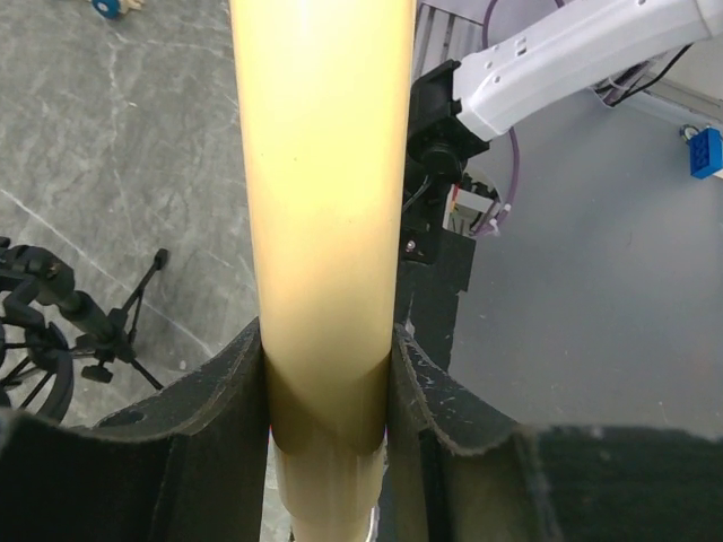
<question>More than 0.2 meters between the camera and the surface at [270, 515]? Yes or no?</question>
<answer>Yes</answer>
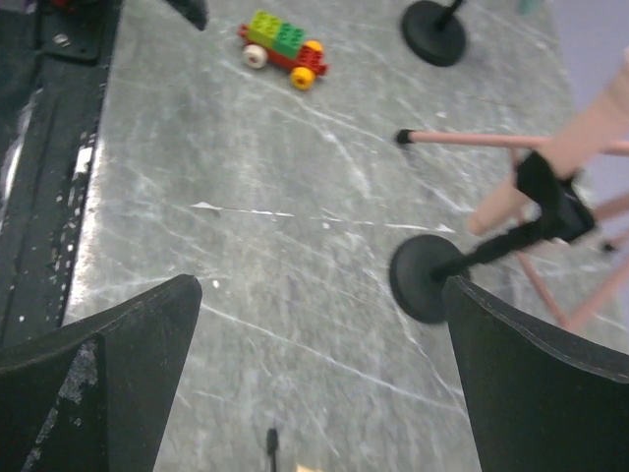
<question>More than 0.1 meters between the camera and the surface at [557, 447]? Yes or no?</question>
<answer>No</answer>
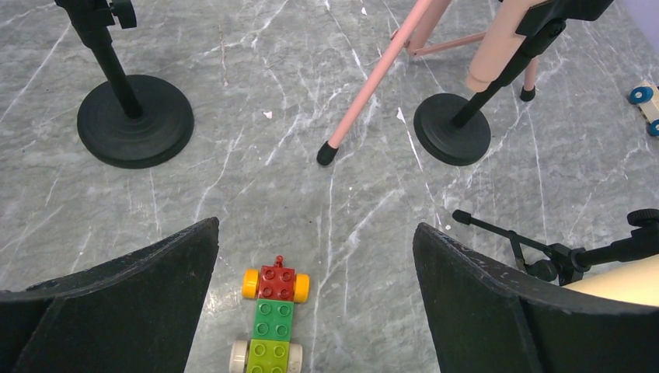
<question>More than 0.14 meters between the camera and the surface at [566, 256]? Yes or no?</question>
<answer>Yes</answer>
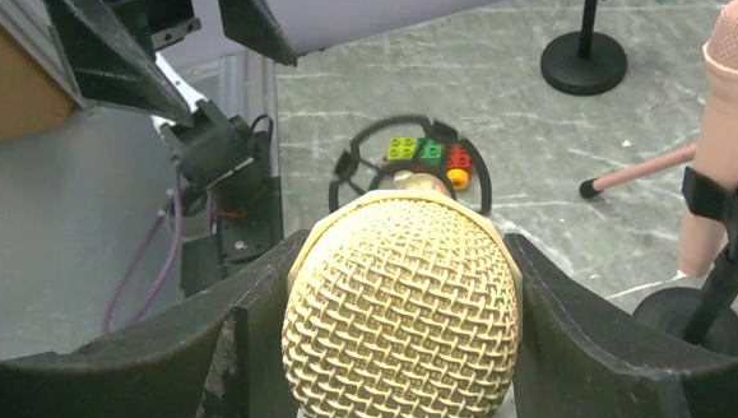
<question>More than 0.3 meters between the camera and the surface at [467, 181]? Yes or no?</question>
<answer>Yes</answer>
